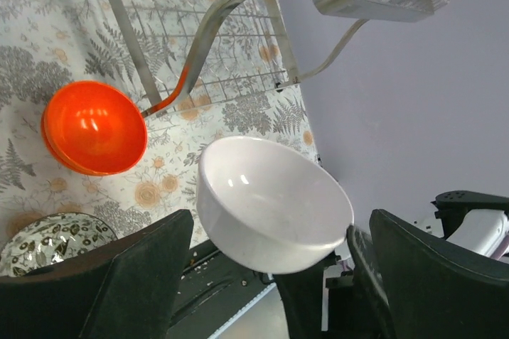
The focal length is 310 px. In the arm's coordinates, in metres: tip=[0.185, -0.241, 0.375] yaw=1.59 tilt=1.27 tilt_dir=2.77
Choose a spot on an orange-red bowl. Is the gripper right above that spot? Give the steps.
Orange-red bowl: at (91, 126)
Where the gripper would land: (236, 213)
Error right in the image ~ 0.008 m, ignoring height (the point only appears left of the landing spot because of the viewpoint)
Error up in the image ~ 0.119 m
Image right, in the arm's axes = (cos(yaw), sin(yaw)) = (cos(1.59), sin(1.59)) = (-0.019, 1.000)
Image up, in the arm's axes = (-sin(yaw), cos(yaw)) = (-1.000, -0.019)
Move = error right * image right + error up * image up = 0.008 * (-0.019, 1.000) + 0.119 * (-1.000, -0.019) = (-0.119, 0.006) m
Goal = tip + move = (0.185, -0.241) + (-0.119, 0.006) = (0.066, -0.235) m
Distance to move = sqrt((-0.119)**2 + 0.006**2) = 0.119 m
Lined up (within 0.02 m)? 0.119 >= 0.02, so no
